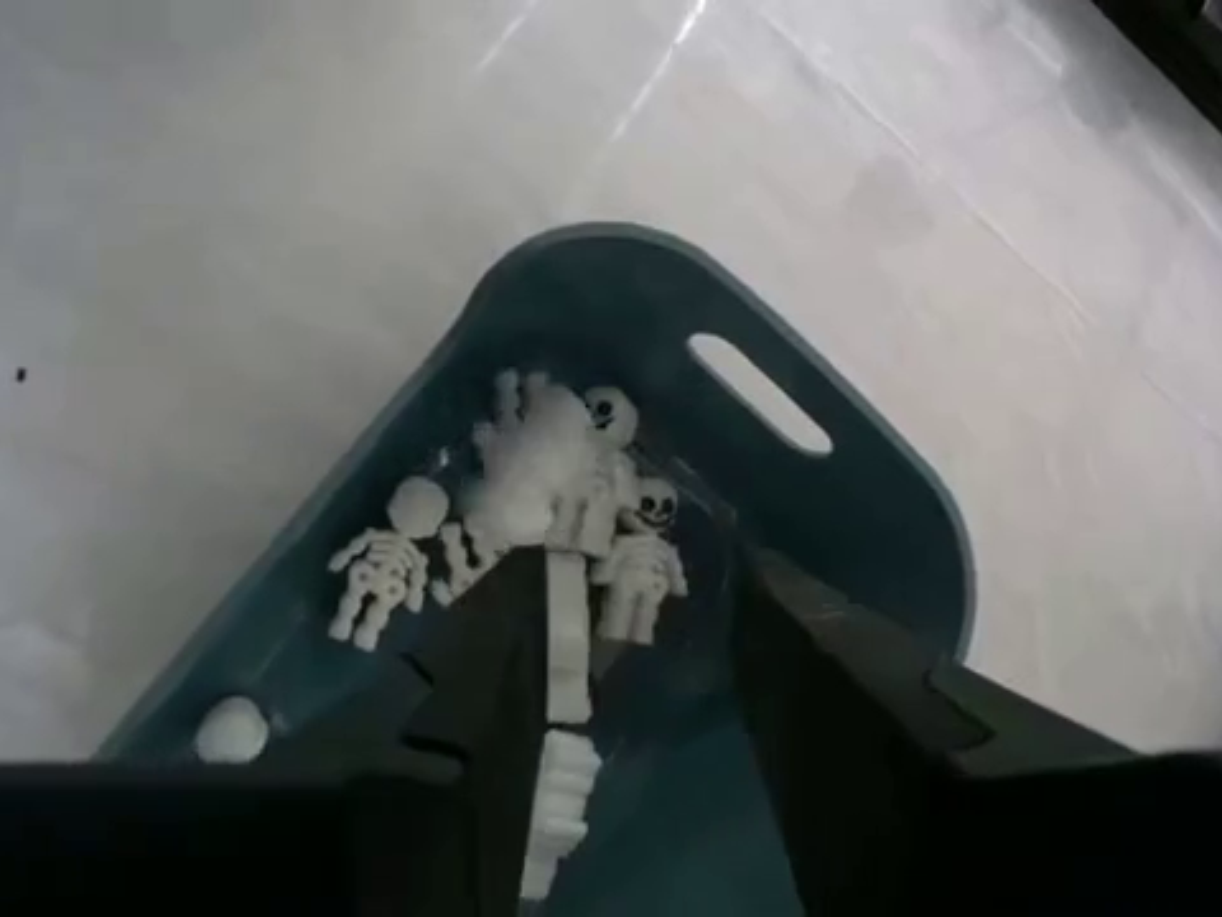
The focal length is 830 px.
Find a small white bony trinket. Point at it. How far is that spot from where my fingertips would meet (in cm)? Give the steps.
Where the fingertips would meet: at (659, 598), depth: about 10.9 cm
Small white bony trinket: at (385, 561), depth: about 15.1 cm
Forward = object depth - fingertip depth = 15.1 - 10.9 = 4.2 cm
Right of the fingertips: about -4.6 cm
Down from the fingertips: about 0.1 cm
Total distance = sqrt(forward^2 + right^2 + down^2) = sqrt(4.2^2 + (-4.6)^2 + 0.1^2) = 6.2 cm
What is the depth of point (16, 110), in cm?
16.0
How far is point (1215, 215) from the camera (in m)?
0.250
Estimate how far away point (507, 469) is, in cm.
16.4
